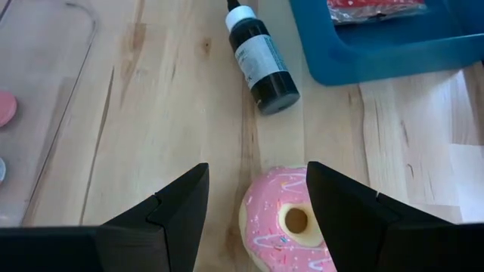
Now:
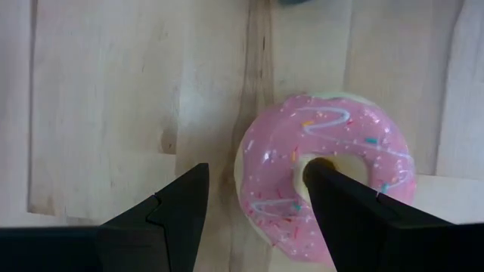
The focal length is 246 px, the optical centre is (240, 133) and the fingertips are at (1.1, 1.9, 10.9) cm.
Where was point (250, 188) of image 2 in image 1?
[252, 228]
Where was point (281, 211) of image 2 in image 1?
[274, 244]
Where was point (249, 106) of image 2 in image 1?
[245, 177]
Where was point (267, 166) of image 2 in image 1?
[262, 212]
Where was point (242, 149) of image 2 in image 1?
[244, 203]
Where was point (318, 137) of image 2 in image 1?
[292, 191]
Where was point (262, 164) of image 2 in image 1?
[258, 211]
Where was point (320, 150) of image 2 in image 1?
[294, 200]
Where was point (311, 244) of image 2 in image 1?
[295, 267]
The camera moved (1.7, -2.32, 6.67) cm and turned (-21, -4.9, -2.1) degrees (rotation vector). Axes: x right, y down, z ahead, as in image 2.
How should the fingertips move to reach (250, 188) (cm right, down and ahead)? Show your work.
In image 1: (252, 228)
Lens distortion: small
Corrected for the turn = (252, 228) rotated by (21, 4.9, 2.1) degrees = (270, 135)
Shift in y = 135 − 188 = -53 px
Pixels from centre = 135 − 133 = 2 px
Depth = (focal length × move down − pixels from centre × move ahead) / shift = (246 × (-2.32) − 2 × 6.67) / (-53) = (-570.72 − 13.34) / (-53) = -584.06 / (-53) = 11.0 cm
Right of the camera = (x − centre x) × depth / focal length = (250 − 240) × 11.0 / 246 = 0.4 cm
Down from the camera = (y − centre y) × depth / focal length = (188 − 133) × 11.0 / 246 = 2.5 cm
Offset = (right, down, depth) − fingertips = (0.4, 2.5, 11.0) − (1.1, 1.9, 10.9) = (-0.7, 0.6, 0.1) cm
Would closing now pinch that exact spot? yes
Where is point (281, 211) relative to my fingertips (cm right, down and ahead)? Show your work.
In image 1: (274, 244)
Lens distortion: small
Corrected for the turn = (274, 244) rotated by (21, 4.9, 2.1) degrees = (290, 149)
Shift in y = 149 − 211 = -62 px
Pixels from centre = 149 − 133 = 16 px
Depth = (focal length × move down − pixels from centre × move ahead) / shift = (246 × (-2.32) − 16 × 6.67) / (-62) = (-570.72 − 106.72) / (-62) = -677.44 / (-62) = 10.9 cm
Right of the camera = (x − centre x) × depth / focal length = (281 − 240) × 10.9 / 246 = 1.8 cm
Down from the camera = (y − centre y) × depth / focal length = (211 − 133) × 10.9 / 246 = 3.5 cm
Offset = (right, down, depth) − fingertips = (1.8, 3.5, 10.9) − (1.1, 1.9, 10.9) = (0.7, 1.6, 0.0) cm
Would closing now pinch that exact spot? maybe
